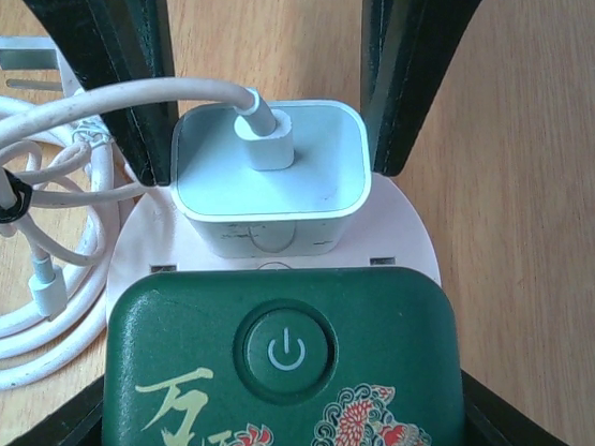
larger camera distance the spot at 335,391 or the spot at 63,325: spot at 63,325
nearest pick (the spot at 158,181, the spot at 312,407): spot at 312,407
the spot at 586,11 depth from viewpoint (meters): 0.19
foreground pick, the spot at 363,401 vs the spot at 377,102: spot at 363,401
the spot at 586,11 distance from the spot at 63,325 (meters): 0.25
